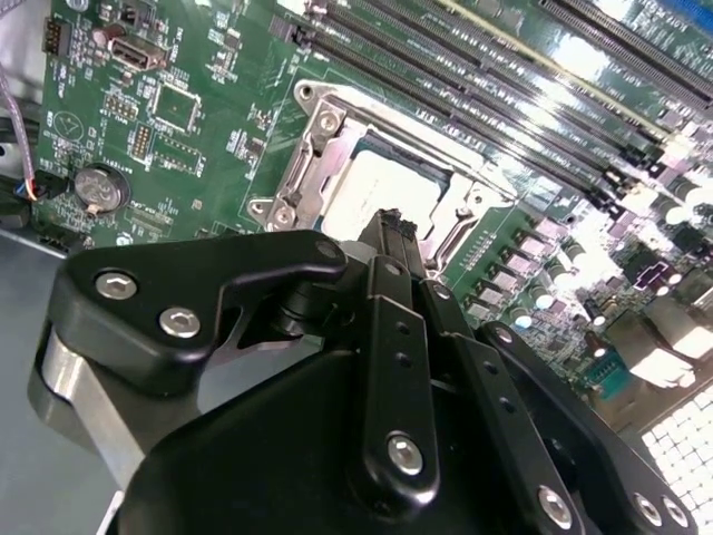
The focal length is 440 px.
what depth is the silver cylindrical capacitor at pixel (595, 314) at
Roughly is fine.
around 21 cm

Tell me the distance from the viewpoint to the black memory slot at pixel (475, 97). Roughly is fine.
around 17 cm

